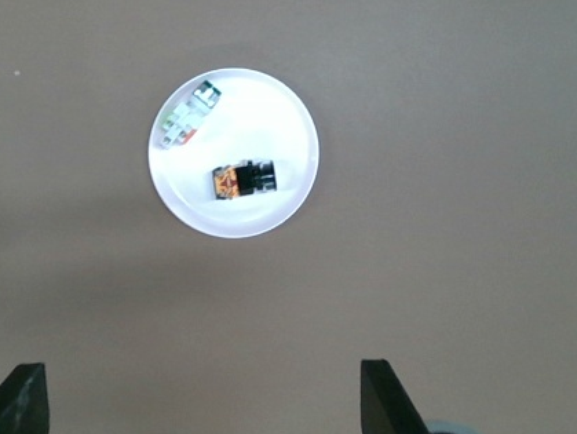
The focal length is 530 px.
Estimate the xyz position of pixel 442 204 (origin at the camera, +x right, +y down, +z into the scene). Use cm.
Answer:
(17.3, -1.5, 62.3)

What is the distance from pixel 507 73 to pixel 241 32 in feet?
0.978

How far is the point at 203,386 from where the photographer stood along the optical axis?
2.081 ft

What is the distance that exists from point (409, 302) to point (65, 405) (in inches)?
16.61

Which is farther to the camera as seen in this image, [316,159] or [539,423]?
[539,423]

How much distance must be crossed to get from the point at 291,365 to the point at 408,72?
36.1cm

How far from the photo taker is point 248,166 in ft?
1.908

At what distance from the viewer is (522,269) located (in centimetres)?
64.4

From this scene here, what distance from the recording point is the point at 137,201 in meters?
0.590

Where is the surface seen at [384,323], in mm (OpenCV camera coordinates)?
(110, 122, 641)

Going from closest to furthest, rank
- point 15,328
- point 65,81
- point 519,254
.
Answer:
point 65,81 → point 15,328 → point 519,254

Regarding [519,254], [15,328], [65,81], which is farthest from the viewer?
[519,254]

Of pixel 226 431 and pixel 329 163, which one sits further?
pixel 226 431

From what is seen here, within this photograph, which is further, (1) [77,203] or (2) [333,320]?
(2) [333,320]

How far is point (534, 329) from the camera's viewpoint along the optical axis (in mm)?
659

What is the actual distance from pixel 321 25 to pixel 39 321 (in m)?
0.466

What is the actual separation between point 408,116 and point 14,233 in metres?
0.465

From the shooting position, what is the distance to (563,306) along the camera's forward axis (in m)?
0.657

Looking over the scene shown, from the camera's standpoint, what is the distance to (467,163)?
0.617 metres

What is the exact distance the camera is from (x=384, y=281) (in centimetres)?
63.2

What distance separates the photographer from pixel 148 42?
561mm

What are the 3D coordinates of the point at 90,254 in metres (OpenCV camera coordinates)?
(-0.227, 0.043, 0.596)

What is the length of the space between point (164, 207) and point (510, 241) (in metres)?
0.397
